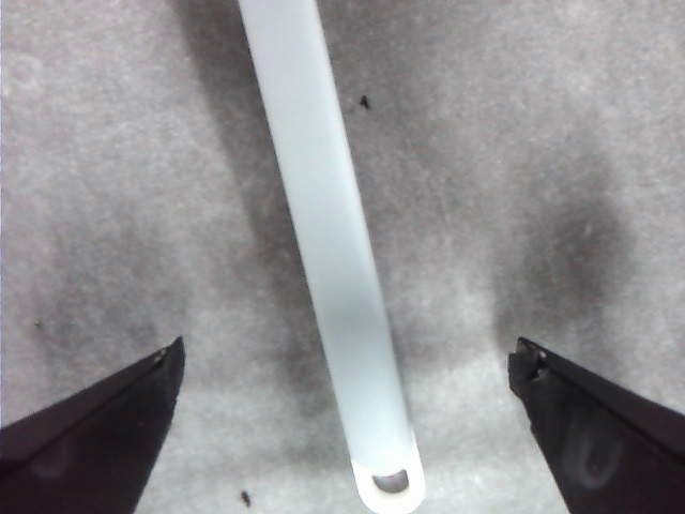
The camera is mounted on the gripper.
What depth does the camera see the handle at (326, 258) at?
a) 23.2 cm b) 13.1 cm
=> b) 13.1 cm
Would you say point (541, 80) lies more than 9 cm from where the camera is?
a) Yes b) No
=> a) Yes
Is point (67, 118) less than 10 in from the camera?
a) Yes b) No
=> a) Yes
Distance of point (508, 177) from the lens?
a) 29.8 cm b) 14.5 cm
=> b) 14.5 cm
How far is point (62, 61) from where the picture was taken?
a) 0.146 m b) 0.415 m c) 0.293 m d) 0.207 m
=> a) 0.146 m
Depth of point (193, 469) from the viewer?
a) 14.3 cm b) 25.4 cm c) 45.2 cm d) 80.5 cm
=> a) 14.3 cm
